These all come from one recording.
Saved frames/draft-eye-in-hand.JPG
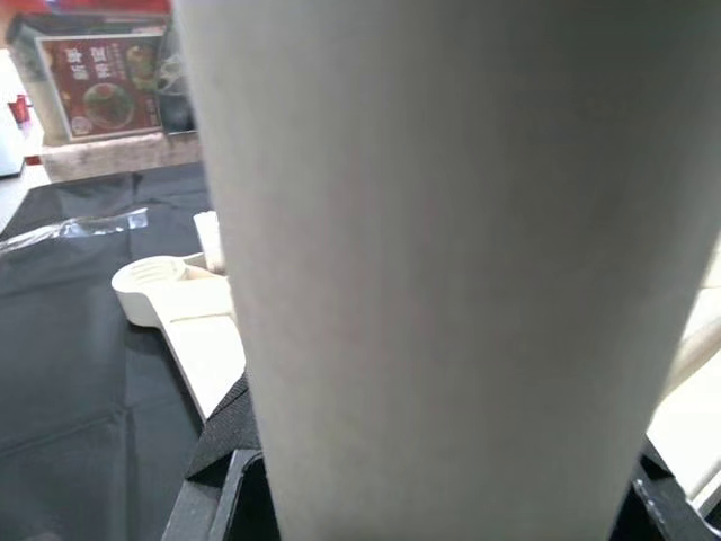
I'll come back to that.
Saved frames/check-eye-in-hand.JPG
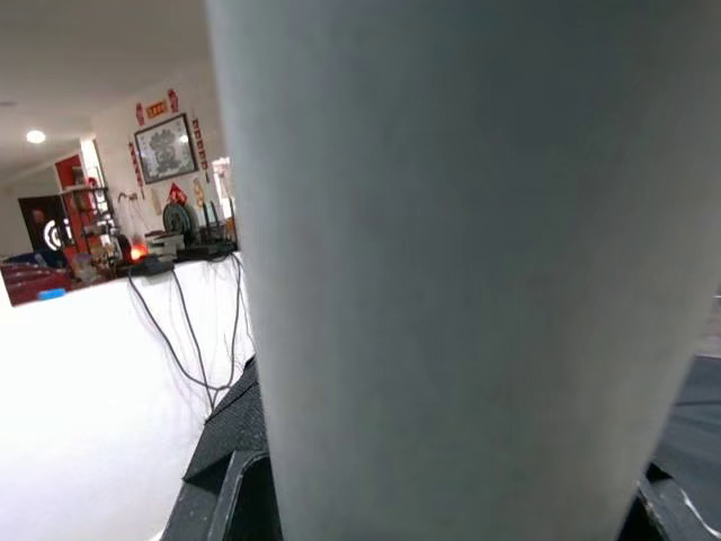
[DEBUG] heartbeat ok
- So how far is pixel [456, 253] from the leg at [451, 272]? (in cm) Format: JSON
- {"result_cm": 0.2}
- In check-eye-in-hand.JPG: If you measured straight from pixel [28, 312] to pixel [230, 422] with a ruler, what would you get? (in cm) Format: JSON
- {"result_cm": 126.4}
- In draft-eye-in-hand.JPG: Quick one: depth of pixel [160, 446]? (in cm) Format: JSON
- {"result_cm": 27.9}
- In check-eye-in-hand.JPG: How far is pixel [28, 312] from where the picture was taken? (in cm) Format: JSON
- {"result_cm": 107.7}
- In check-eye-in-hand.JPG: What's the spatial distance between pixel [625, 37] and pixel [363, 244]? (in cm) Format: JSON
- {"result_cm": 2.8}
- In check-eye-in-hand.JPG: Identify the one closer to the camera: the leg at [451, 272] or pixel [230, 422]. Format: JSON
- {"result": "leg at [451, 272]"}
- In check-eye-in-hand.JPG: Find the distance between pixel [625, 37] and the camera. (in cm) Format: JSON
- {"result_cm": 3.7}
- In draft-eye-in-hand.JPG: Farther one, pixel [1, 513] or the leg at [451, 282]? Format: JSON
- {"result": "pixel [1, 513]"}
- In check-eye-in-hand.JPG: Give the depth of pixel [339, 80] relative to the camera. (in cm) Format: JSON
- {"result_cm": 4.0}
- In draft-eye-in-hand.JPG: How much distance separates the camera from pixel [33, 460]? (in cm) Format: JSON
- {"result_cm": 27.6}
